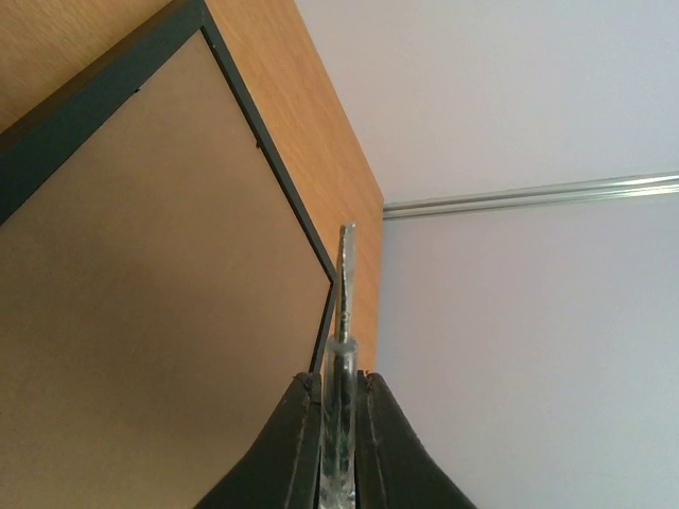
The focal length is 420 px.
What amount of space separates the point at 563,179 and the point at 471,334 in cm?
34.9

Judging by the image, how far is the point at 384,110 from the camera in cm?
68.7

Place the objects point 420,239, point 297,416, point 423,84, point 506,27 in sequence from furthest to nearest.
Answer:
1. point 420,239
2. point 423,84
3. point 506,27
4. point 297,416

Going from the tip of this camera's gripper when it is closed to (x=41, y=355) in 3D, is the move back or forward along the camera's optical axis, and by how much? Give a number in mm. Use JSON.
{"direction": "forward", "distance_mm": 90}

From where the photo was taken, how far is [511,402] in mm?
685

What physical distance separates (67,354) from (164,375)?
6.8 cm

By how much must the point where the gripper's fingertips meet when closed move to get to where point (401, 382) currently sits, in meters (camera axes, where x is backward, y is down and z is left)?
(-0.660, 0.205, -0.119)

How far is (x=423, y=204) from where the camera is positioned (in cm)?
90.5

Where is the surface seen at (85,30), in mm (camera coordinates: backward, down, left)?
(-235, -127, 144)

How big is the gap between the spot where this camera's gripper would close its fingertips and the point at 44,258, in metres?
0.169

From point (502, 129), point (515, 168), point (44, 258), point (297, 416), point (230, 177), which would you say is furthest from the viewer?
point (515, 168)

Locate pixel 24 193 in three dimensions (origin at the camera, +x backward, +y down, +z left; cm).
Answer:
(-18.3, -2.6, 13.8)

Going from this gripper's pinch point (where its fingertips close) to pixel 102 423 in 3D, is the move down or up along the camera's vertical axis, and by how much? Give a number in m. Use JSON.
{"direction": "down", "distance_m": 0.055}

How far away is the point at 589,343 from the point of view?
69.0cm

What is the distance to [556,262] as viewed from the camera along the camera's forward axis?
77.1 cm

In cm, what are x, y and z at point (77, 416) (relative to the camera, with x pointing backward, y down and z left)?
(-20.0, 8.0, 12.5)

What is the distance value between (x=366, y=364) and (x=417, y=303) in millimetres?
193

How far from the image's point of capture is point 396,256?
35.17 inches

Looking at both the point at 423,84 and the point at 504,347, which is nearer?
the point at 423,84

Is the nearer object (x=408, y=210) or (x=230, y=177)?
(x=230, y=177)

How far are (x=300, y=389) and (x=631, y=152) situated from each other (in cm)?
83.8

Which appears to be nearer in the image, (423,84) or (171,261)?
(171,261)

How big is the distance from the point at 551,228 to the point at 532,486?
456mm

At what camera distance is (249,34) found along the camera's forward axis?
1.359 ft

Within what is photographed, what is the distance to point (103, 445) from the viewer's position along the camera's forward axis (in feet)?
0.695

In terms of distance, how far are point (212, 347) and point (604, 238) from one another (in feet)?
2.463

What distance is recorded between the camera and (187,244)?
285 mm
